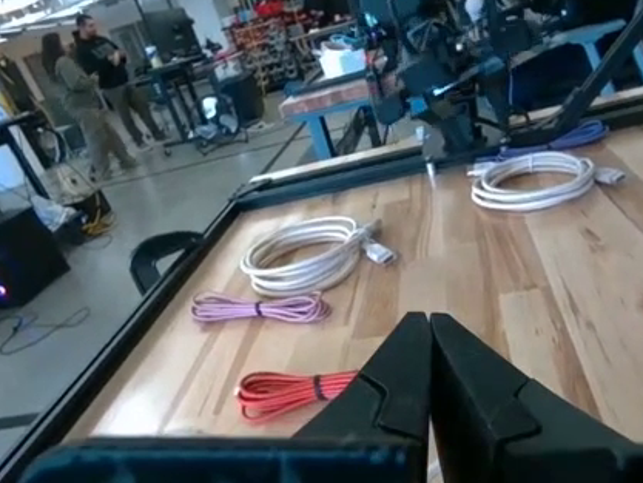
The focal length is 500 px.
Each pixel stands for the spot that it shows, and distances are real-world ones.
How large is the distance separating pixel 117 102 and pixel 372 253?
4975mm

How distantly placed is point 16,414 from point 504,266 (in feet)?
7.87

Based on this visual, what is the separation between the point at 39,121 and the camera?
4380 mm

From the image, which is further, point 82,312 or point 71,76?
point 71,76

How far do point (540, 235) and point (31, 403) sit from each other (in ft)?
7.90

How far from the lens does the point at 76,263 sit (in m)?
3.81

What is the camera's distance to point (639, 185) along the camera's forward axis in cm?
49.3

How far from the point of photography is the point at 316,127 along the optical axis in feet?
6.07

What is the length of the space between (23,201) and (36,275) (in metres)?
0.79

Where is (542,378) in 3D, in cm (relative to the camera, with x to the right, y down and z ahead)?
(14.6, 9.1, 31.2)

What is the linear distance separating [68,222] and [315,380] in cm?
438.1

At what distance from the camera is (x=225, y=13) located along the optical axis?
193.03 inches

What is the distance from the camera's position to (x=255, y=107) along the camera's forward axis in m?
5.36

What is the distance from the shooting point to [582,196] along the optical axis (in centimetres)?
51.3

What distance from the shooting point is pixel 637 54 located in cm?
74.6

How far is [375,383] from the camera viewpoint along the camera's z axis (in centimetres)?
7.1

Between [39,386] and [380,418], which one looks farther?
[39,386]

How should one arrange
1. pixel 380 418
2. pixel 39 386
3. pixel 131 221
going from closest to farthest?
1. pixel 380 418
2. pixel 39 386
3. pixel 131 221

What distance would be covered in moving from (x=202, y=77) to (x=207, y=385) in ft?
16.96

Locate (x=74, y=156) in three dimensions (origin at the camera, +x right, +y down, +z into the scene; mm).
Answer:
(-2116, -731, 4655)

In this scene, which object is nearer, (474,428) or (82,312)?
(474,428)

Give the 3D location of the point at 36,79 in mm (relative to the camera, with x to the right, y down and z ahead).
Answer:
(-2300, -1316, 4425)

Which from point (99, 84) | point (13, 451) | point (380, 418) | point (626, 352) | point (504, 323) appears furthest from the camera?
point (99, 84)
